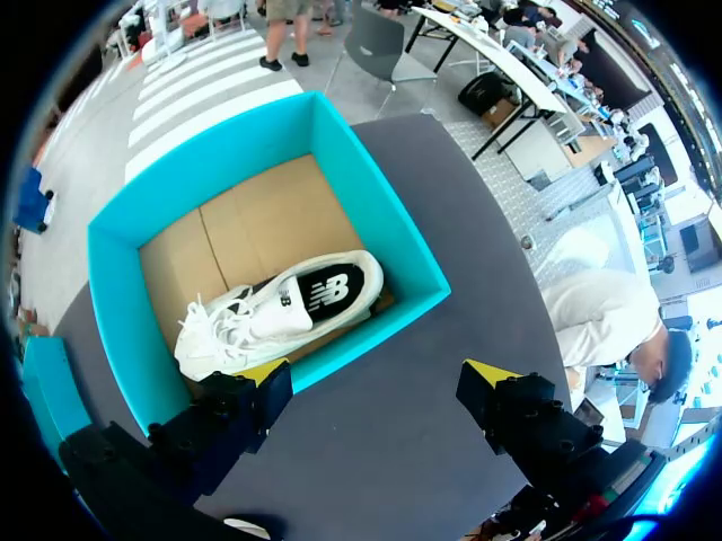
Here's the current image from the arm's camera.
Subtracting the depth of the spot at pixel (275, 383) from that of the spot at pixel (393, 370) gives 0.247m.
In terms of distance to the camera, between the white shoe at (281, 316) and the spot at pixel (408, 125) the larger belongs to the spot at pixel (408, 125).
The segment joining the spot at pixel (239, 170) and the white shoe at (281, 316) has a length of 0.241m.
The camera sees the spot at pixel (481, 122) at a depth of 1.663m.
